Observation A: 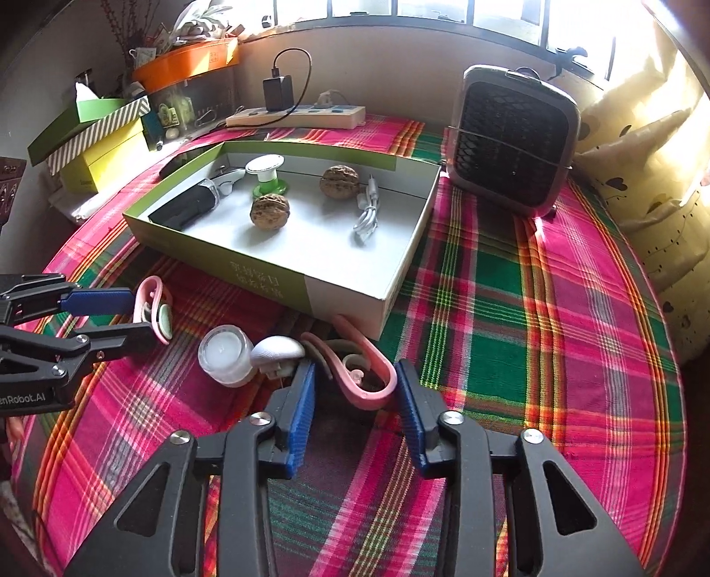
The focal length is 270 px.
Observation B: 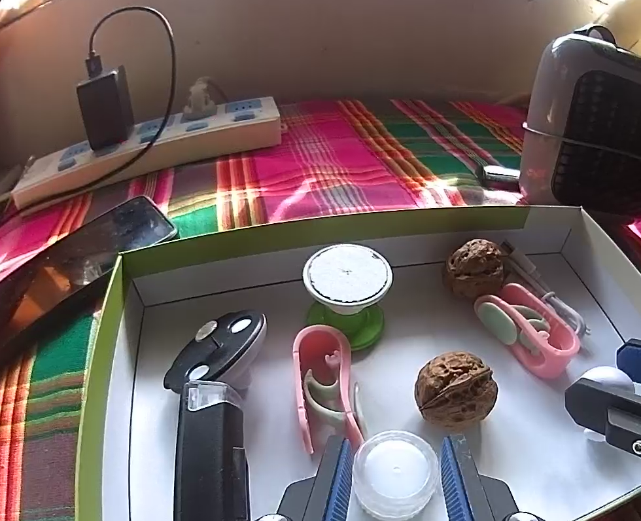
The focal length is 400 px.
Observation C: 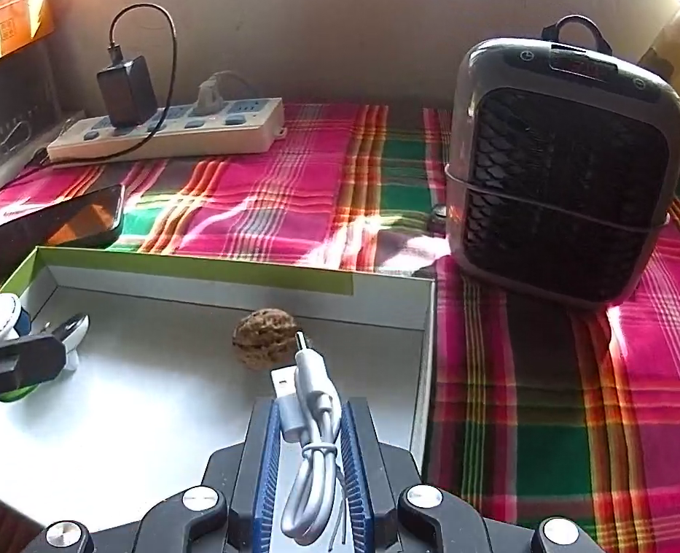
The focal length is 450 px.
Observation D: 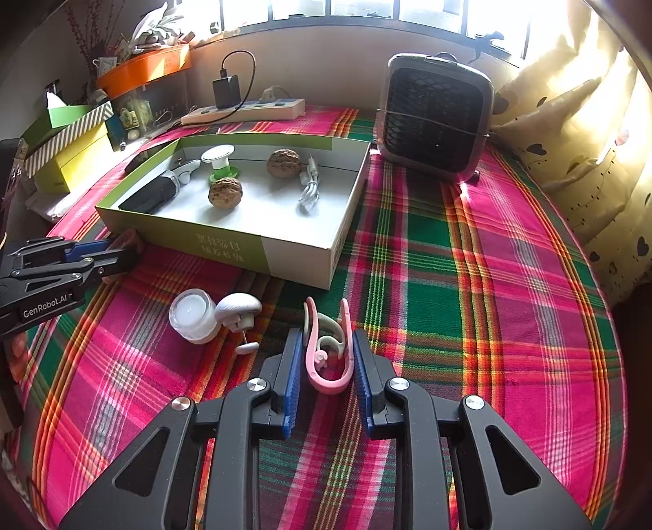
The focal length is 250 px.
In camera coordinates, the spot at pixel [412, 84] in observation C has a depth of 18.2 in.
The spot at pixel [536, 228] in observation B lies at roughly 7.8 in from the camera.
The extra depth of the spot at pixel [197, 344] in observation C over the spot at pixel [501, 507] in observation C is 2.6 in.
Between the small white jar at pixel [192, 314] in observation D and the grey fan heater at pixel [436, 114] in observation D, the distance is 10.3 in.
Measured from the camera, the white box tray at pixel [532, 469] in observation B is 4.7 in away.
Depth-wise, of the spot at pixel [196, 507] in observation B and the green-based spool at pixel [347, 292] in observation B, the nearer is the spot at pixel [196, 507] in observation B.
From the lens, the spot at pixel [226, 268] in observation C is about 8.7 in away.
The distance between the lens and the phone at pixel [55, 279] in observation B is 8.1 in.
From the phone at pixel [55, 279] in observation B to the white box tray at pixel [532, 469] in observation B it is 10.4 in.
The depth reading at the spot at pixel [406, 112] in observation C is 17.3 in.
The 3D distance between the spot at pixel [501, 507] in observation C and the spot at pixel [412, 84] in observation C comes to 16.9 in.
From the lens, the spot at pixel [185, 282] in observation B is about 7.3 in away.
